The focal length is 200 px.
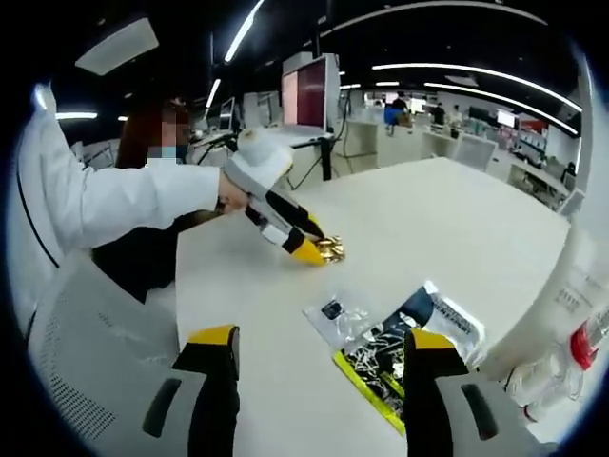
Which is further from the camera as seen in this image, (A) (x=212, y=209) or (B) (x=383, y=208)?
(B) (x=383, y=208)

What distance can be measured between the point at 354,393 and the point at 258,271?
213mm

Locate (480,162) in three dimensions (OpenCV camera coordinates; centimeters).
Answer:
(142.9, -66.0, 123.9)

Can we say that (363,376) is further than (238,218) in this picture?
No

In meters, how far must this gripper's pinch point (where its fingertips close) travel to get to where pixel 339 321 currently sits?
0.096

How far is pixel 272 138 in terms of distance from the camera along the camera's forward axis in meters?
0.210

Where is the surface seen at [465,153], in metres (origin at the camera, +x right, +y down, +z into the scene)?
(1.221, -0.689, 1.212)

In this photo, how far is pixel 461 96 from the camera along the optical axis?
2946mm

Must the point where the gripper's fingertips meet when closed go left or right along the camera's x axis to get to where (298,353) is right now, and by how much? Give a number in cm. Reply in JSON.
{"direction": "left", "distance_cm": 3.1}

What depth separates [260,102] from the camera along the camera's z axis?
151.17 inches

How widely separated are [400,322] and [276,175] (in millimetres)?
222

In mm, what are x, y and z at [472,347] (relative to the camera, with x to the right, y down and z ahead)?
(174, 124, 149)

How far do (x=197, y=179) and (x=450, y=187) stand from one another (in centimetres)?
65.4

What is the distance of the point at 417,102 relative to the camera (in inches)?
149.49

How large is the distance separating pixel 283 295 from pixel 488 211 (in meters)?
0.540

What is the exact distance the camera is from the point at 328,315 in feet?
0.729

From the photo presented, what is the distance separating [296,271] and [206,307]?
0.140 meters

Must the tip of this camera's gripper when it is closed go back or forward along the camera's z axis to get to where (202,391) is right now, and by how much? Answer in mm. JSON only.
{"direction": "back", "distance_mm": 80}

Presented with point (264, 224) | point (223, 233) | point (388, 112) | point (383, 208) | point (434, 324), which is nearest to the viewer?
point (434, 324)

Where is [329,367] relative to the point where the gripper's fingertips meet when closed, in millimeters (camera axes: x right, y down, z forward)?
(1, 73, 42)

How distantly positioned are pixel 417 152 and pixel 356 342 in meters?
2.509

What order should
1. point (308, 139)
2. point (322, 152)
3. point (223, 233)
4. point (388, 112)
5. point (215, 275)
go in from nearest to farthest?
point (215, 275)
point (223, 233)
point (308, 139)
point (322, 152)
point (388, 112)

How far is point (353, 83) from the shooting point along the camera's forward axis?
151.88 inches

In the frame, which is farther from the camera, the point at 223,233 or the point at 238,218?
the point at 238,218

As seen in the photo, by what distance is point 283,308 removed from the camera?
234 millimetres

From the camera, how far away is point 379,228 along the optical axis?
360 mm

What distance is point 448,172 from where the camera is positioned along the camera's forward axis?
63.5 centimetres
